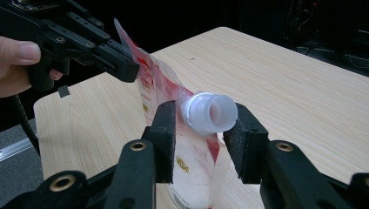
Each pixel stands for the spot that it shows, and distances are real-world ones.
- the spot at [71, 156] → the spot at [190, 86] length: 25.8 centimeters.
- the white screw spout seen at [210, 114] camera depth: 8.1 centimeters.
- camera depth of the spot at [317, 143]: 28.8 centimeters.
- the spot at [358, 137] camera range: 29.0 centimeters.
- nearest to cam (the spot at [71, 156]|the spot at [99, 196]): The spot at [99, 196].
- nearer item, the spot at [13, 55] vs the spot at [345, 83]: The spot at [13, 55].
